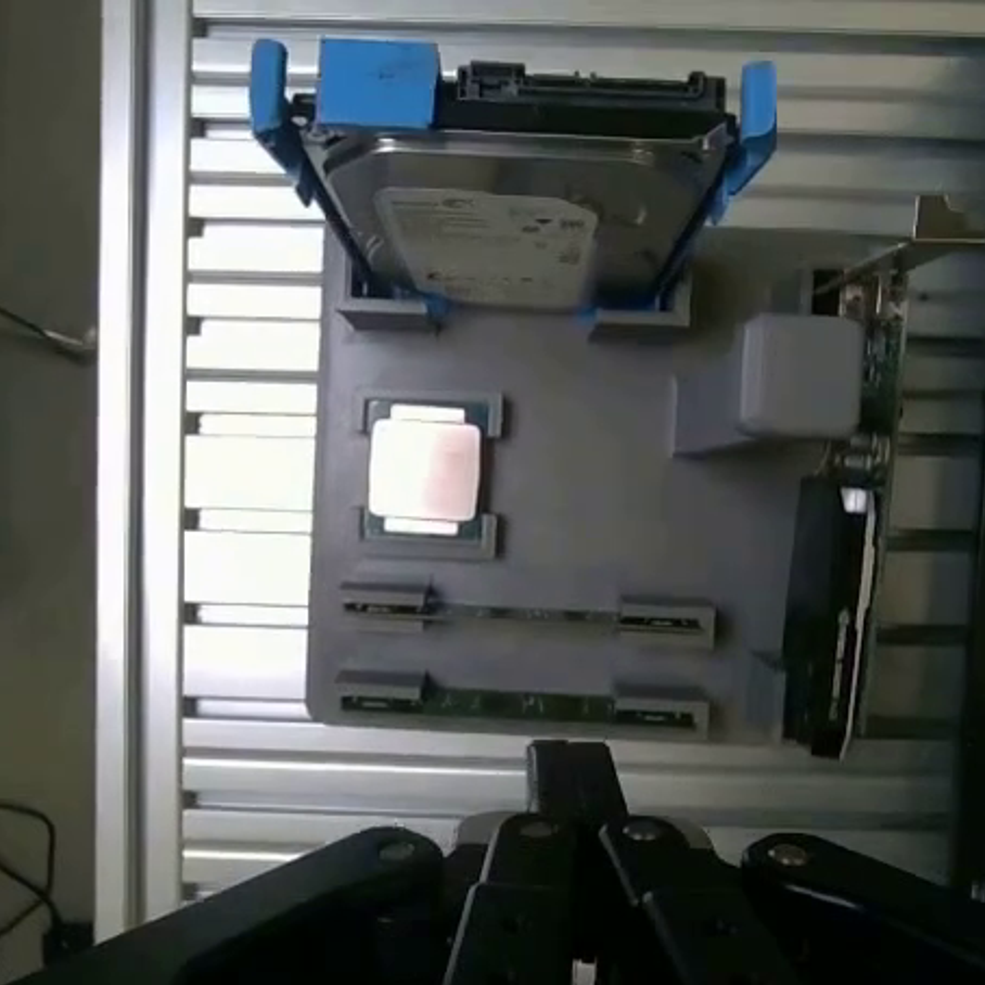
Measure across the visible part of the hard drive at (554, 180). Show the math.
Physical size ≈ 11.3 cm
Endpoints: (280, 163), (737, 192)
Size in pixels = √((737 - 280)² + (192 - 163)²) = 458 px
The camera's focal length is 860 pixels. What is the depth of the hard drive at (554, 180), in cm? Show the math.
Distance = focal length · physical size / size in pixels = 860 · 11.3 / 458 = 21.2 cm
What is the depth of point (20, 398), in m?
1.206
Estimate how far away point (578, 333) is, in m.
0.340
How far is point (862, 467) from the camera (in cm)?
27.4
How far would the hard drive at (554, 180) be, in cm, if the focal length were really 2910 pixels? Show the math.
Distance = focal length · physical size / size in pixels = 2910 · 11.3 / 458 = 71.8 cm
